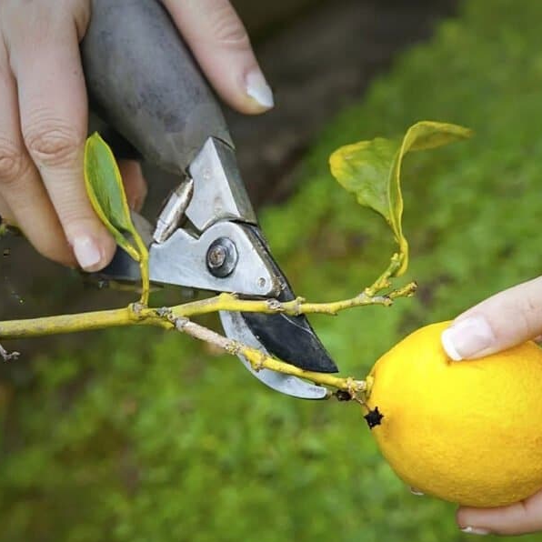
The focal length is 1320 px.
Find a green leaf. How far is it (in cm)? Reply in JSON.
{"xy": [386, 172], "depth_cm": 48.1}
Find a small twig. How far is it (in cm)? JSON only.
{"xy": [264, 358], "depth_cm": 45.1}
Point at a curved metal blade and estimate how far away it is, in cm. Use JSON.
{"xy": [265, 374], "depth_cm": 49.3}
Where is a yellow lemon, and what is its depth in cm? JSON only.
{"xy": [471, 419], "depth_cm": 45.9}
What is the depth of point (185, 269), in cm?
52.1
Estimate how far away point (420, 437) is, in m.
0.465
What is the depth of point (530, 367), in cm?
47.7
